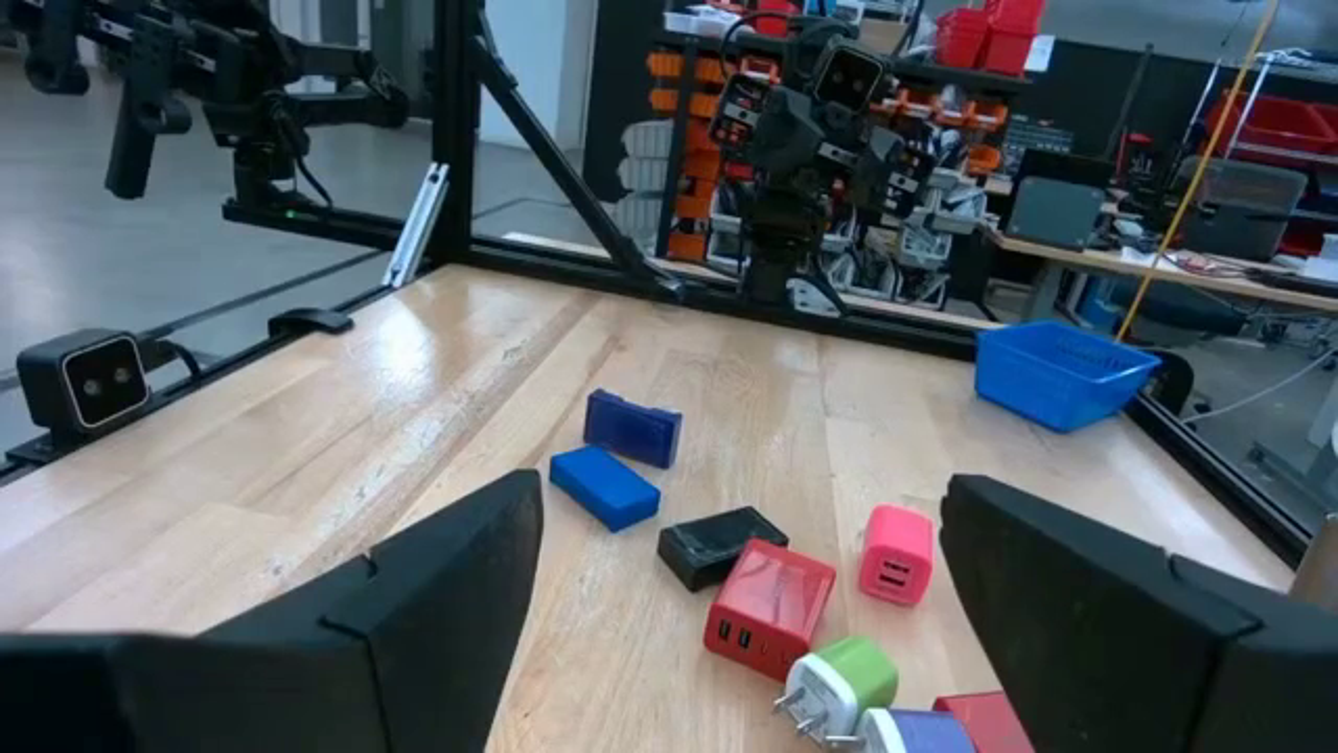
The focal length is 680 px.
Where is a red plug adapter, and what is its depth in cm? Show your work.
Pixel: (774, 595)
Endpoints: (744, 663), (793, 552)
Apparent size = √((793 − 744)² + (663 − 552)²) = 121 px
True size ≈ 5.7 cm
Depth = focal length × true size ÷ apparent size = 680 × 5.7 ÷ 121 = 32.0 cm
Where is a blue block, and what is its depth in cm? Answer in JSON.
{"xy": [588, 471], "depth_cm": 39.0}
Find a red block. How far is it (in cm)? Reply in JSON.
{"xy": [983, 710], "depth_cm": 25.9}
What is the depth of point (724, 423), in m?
0.508
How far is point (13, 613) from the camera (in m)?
0.267
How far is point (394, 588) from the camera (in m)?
0.066
